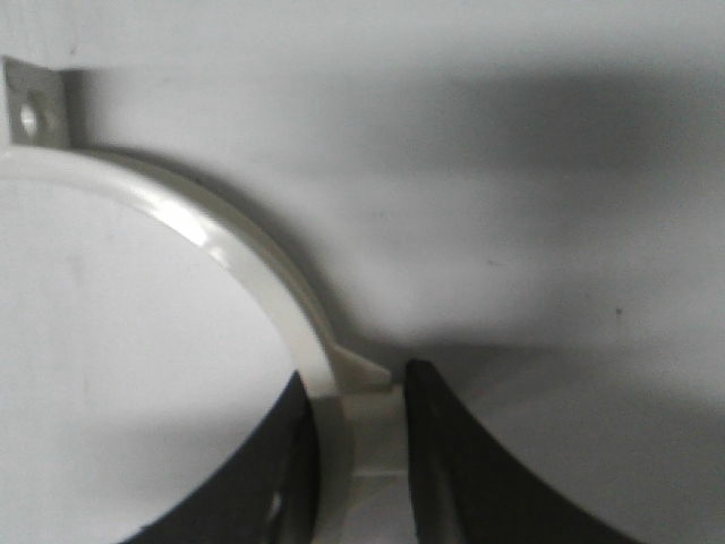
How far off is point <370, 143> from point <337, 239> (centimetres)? 2.2
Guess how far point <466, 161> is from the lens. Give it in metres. 0.119
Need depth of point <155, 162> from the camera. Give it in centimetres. 11.8
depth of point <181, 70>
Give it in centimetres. 11.5
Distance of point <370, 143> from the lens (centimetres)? 11.9
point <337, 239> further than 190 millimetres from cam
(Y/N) N.
